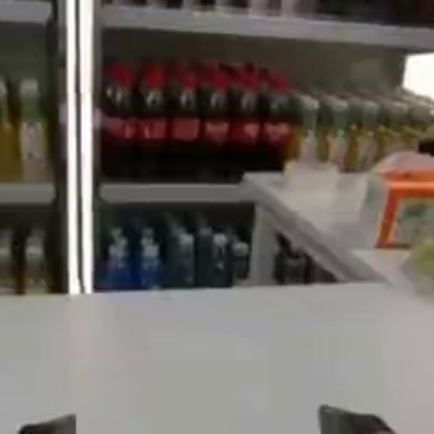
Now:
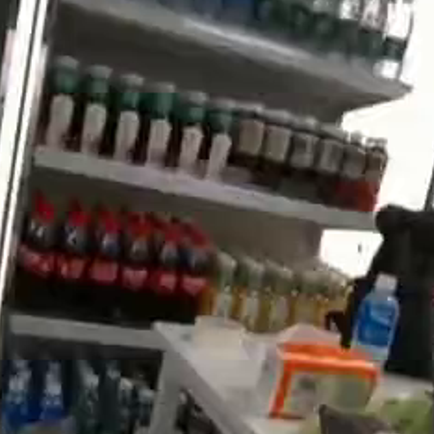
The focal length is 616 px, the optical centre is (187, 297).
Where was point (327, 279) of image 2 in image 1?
[415, 108]
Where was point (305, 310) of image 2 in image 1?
[395, 144]
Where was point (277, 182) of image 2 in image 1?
[358, 7]
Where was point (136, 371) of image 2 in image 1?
[228, 227]
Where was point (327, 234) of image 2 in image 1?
[412, 61]
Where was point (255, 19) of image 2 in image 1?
out of view
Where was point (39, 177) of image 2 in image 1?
[110, 39]
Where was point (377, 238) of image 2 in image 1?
out of view
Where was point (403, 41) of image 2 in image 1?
out of view
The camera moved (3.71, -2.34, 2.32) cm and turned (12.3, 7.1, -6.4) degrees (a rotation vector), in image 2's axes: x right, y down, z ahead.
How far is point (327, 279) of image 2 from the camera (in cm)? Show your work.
In image 1: (415, 108)
Lens distortion: small
Corrected for the turn = (415, 108) rotated by (-12.3, -7.1, 6.4) degrees = (336, 270)
Disparity in x = 336 − 327 = 9 px, too small to triangulate
Depth ≈ 154.3 cm
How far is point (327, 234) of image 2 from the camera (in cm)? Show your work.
In image 1: (412, 61)
Lens distortion: small
Corrected for the turn = (412, 61) rotated by (-12.3, -7.1, 6.4) degrees = (335, 228)
Disparity in x = 335 − 327 = 8 px, too small to triangulate
Depth ≈ 186.2 cm
